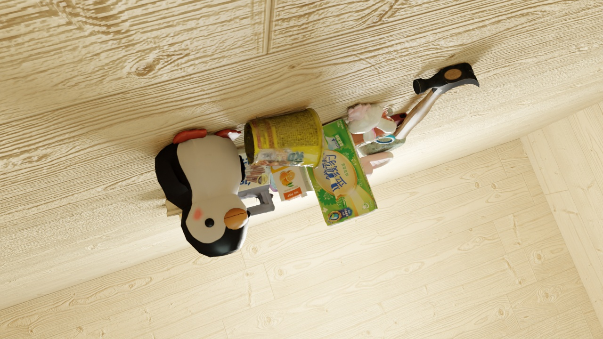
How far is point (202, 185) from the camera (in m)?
0.600
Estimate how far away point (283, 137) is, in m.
0.633
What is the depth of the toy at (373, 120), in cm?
82.9
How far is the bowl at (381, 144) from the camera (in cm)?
120.6
